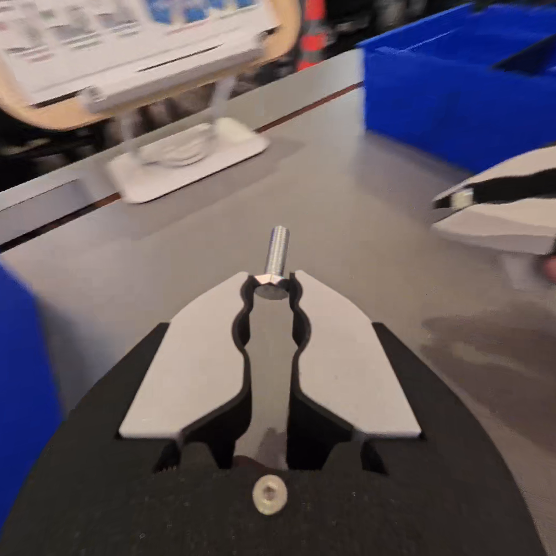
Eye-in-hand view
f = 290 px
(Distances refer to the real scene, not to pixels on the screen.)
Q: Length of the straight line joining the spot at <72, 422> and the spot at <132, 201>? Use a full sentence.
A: A straight line from the spot at <72, 422> to the spot at <132, 201> would be 39.0 centimeters long.
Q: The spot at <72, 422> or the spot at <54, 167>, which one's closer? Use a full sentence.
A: Comparing how far the spot at <54, 167> and the spot at <72, 422> are from the camera, the nearer is the spot at <72, 422>.
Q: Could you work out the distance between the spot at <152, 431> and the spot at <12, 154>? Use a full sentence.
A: From the spot at <152, 431> to the spot at <12, 154> it is 191.5 centimeters.
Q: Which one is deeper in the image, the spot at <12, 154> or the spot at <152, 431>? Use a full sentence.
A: Seen from the camera, of the spot at <152, 431> and the spot at <12, 154> the further one is the spot at <12, 154>.
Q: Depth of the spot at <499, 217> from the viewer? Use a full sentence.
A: In this image, the depth of the spot at <499, 217> is roughly 15.0 centimeters.
